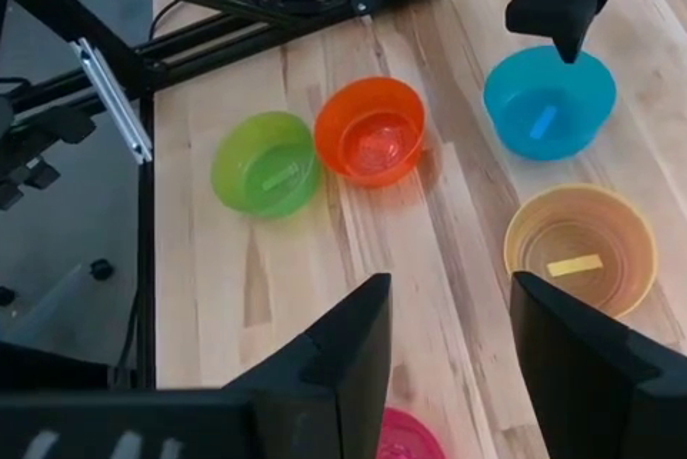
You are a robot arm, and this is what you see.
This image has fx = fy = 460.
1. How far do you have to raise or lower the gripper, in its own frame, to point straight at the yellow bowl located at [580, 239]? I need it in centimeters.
Down: 12 cm.
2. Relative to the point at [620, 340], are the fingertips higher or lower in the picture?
Higher.
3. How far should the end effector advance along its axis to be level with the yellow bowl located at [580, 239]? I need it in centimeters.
29 cm.
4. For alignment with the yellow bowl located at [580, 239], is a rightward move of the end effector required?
Yes.
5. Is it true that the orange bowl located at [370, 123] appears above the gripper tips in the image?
Yes.
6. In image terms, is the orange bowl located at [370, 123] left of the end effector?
Yes.
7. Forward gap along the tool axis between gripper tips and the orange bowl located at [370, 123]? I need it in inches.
17 in.
